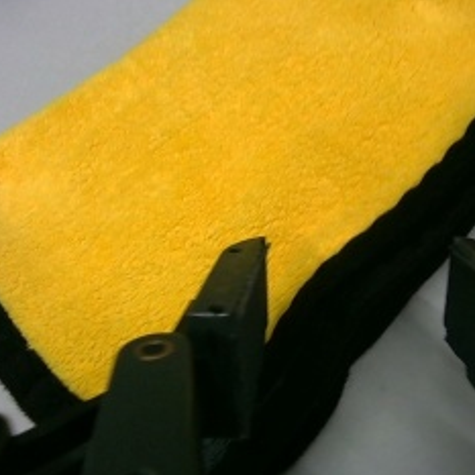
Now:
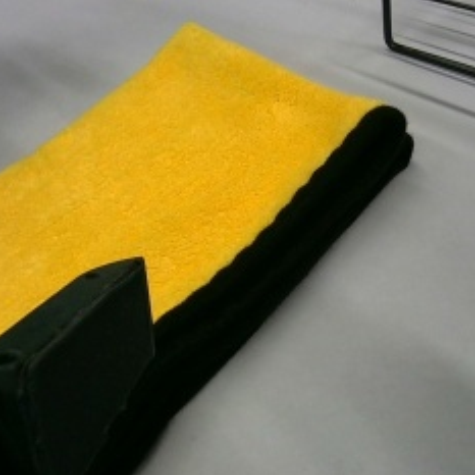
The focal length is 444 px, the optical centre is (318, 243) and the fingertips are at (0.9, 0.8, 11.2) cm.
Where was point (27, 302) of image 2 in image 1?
[161, 230]
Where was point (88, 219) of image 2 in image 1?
[212, 133]
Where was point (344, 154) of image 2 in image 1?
out of view
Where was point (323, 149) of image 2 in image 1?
out of view
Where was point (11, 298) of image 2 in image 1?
[138, 224]
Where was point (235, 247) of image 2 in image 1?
[415, 165]
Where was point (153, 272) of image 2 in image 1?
[312, 194]
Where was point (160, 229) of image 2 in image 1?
[309, 145]
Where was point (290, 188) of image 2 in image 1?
[471, 97]
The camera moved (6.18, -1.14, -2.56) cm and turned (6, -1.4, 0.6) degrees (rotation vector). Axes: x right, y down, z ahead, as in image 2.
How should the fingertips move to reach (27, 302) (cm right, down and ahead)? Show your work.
Same point in image 1: (161, 230)
Lens distortion: small
Corrected for the turn = (161, 230) rotated by (-6, 1.4, -0.6) degrees = (173, 278)
Shift in x = 173 - 27 = 146 px
Pixels from centre = 173 - 318 = -145 px
Depth = (focal length * move right - pixels from centre * move ahead) / shift = (444 * 6.18 - (-145) * (-2.56)) / 146 = (2743.92 - 371.2) / 146 = 2372.72 / 146 = 16.3 cm
Right of the camera = (x - centre x) * depth / focal length = (27 - 318) * 16.3 / 444 = -10.7 cm
Down from the camera = (y - centre y) * depth / focal length = (302 - 243) * 16.3 / 444 = 2.2 cm
From the fingertips = (right, down, depth) - fingertips = (-10.7, 2.2, 16.3) - (0.9, 0.8, 11.2) = (-11.6, 1.4, 5.1) cm
Between the fingers? no
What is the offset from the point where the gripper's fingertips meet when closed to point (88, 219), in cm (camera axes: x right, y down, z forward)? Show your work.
Same point in image 1: (212, 133)
Lens distortion: small
Corrected for the turn = (212, 133) rotated by (-6, 1.4, -0.6) degrees = (225, 183)
Shift in x = 225 - 88 = 137 px
Pixels from centre = 225 - 318 = -93 px
Depth = (focal length * move right - pixels from centre * move ahead) / shift = (444 * 6.18 - (-93) * (-2.56)) / 137 = (2743.92 - 238.08) / 137 = 2505.84 / 137 = 18.3 cm
Right of the camera = (x - centre x) * depth / focal length = (88 - 318) * 18.3 / 444 = -9.5 cm
Down from the camera = (y - centre y) * depth / focal length = (219 - 243) * 18.3 / 444 = -1.0 cm
From the fingertips = (right, down, depth) - fingertips = (-9.5, -1.0, 18.3) - (0.9, 0.8, 11.2) = (-10.4, -1.8, 7.1) cm
Between the fingers? no
